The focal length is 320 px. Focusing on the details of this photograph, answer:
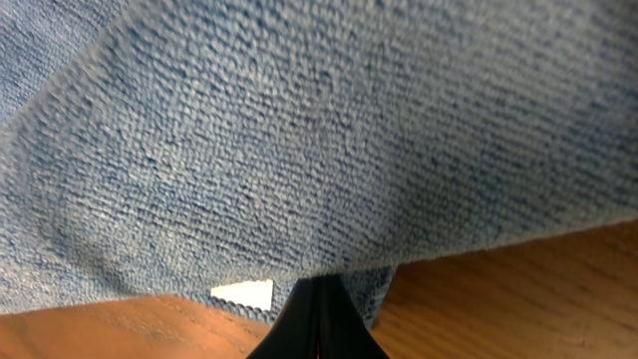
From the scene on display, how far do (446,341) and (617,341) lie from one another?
4.1cm

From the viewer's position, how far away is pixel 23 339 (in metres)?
0.152

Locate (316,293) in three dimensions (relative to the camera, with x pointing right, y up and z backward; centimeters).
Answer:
(0.0, -2.9, -8.1)

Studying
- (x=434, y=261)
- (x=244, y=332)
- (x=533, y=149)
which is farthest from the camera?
(x=244, y=332)

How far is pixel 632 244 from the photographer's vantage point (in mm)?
74

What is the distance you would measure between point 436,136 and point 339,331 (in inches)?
1.78

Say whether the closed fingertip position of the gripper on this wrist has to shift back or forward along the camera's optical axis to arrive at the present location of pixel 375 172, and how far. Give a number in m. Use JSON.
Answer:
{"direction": "back", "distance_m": 0.020}

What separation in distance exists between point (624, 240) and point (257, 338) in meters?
0.109

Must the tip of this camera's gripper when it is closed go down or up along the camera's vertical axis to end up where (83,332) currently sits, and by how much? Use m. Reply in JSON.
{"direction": "down", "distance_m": 0.032}

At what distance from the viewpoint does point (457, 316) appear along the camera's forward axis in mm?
91

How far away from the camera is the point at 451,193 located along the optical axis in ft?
0.242

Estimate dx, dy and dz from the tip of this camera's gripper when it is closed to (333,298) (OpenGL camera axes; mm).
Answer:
(4, 7, 20)

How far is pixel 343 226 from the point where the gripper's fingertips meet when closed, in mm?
28

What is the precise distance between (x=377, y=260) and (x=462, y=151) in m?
0.034

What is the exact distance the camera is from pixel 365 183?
0.076m

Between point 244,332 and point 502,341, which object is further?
point 244,332

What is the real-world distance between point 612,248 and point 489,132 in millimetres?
43

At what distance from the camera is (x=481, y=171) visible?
71mm

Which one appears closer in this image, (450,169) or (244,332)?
(450,169)

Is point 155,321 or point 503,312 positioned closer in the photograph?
point 503,312

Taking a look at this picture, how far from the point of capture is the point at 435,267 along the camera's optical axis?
88 mm

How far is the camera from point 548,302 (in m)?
0.084

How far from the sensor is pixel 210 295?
0.364 feet

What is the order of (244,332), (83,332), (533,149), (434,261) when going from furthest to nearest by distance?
(83,332) > (244,332) > (434,261) > (533,149)

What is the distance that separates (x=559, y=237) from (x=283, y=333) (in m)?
0.069

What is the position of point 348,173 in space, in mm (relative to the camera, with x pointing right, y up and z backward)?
(8, 1, -76)

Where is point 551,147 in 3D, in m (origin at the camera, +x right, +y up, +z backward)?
(0.049, 0.006, -0.066)
